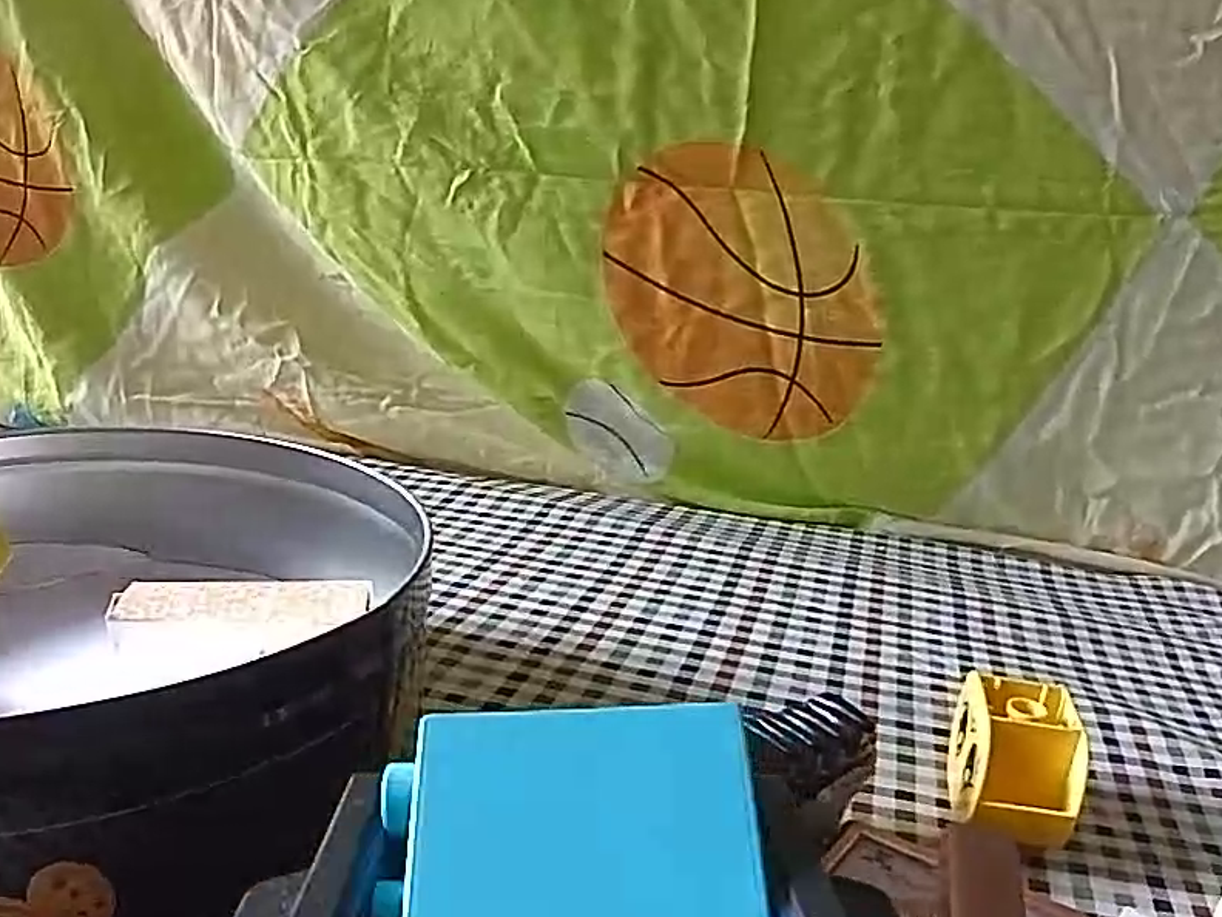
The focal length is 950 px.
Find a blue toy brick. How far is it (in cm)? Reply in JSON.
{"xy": [588, 854], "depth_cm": 9.6}
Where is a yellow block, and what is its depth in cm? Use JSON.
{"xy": [1016, 757], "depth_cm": 23.7}
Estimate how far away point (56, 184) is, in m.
0.56
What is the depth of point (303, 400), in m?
0.59
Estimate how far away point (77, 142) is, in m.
0.54
